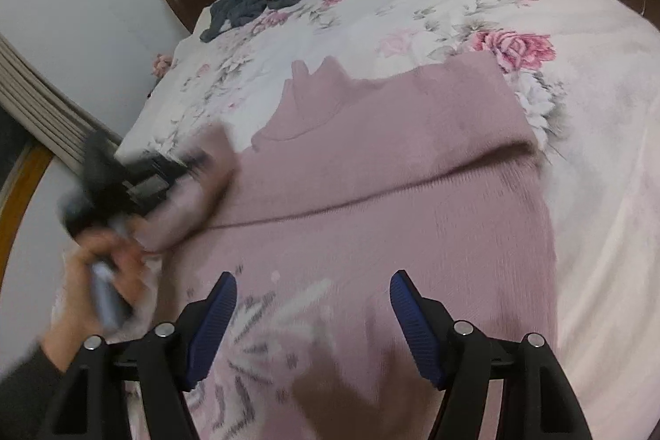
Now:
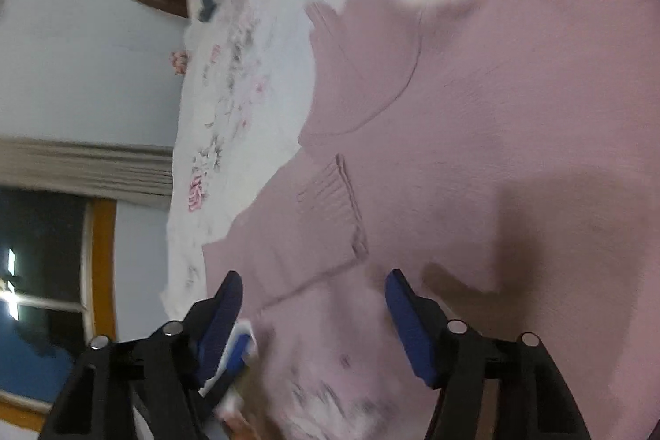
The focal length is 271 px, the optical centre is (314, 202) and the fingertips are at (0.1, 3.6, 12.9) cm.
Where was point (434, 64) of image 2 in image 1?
[348, 110]
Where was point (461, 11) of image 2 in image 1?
[374, 87]
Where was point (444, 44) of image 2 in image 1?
[356, 100]
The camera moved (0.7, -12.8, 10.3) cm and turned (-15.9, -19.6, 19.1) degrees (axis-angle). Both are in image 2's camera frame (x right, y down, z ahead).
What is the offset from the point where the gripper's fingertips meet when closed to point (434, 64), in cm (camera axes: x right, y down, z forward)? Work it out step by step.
Match in image 1: (348, 110)
Lens distortion: too large to triangulate
Estimated depth ≈ 15.2 cm
Right of the camera ≈ 8.1 cm
Down from the camera ≈ -9.3 cm
From the fingertips = (right, down, depth) − fingertips = (8.1, -9.3, 15.2) − (0.1, 3.6, 12.9) = (8.0, -12.9, 2.3) cm
Would the fingertips close on that exact spot? no
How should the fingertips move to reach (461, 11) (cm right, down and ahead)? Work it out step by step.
Match in image 1: (374, 87)
Lens distortion: too large to triangulate
Estimated depth ≈ 12.7 cm
Right of the camera ≈ 9.9 cm
Down from the camera ≈ -12.8 cm
From the fingertips = (right, down, depth) − fingertips = (9.9, -12.8, 12.7) − (0.1, 3.6, 12.9) = (9.8, -16.4, -0.2) cm
Would the fingertips close on that exact spot? no
